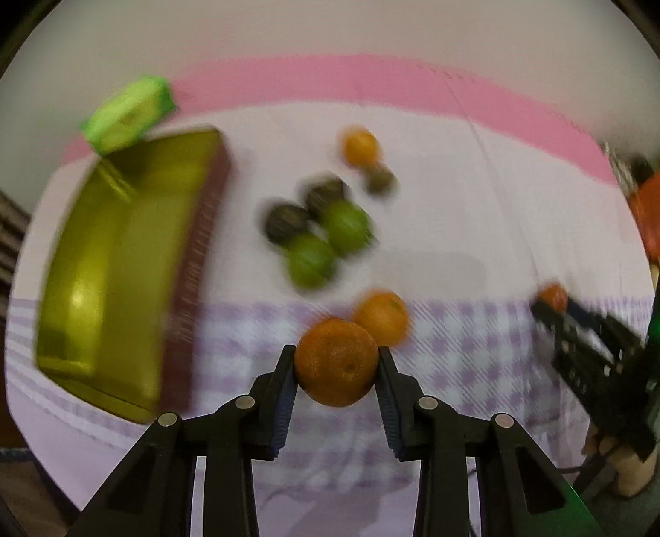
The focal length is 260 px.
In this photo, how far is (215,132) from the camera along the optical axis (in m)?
0.183

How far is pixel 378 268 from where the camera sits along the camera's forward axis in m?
0.186

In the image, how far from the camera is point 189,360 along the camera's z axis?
14.3cm

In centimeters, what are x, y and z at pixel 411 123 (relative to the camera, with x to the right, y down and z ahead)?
(9.0, -16.4, 25.3)

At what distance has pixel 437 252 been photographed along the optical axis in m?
0.192

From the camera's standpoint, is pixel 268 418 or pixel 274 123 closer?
pixel 268 418

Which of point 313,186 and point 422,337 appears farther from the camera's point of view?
point 313,186

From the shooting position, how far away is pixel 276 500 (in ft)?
0.401

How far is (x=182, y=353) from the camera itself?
0.443 feet

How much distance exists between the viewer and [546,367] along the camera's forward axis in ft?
0.510

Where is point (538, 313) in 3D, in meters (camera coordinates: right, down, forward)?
(0.176, 0.035, 0.168)

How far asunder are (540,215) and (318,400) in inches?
11.12

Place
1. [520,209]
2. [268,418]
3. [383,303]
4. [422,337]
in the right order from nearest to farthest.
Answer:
1. [268,418]
2. [383,303]
3. [422,337]
4. [520,209]

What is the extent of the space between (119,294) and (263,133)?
0.208 m

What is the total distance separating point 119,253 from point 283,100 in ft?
0.803

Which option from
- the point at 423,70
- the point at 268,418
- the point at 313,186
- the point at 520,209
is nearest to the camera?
the point at 268,418

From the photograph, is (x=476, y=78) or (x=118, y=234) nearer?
(x=118, y=234)

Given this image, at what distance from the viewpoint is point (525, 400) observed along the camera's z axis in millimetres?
147

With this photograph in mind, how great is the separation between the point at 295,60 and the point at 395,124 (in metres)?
0.216

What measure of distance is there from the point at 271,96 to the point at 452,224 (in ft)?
0.842

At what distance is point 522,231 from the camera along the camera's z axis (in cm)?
20.4

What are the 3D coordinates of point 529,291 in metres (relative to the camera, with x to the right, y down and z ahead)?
(0.174, 0.018, 0.181)

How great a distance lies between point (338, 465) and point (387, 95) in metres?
0.377
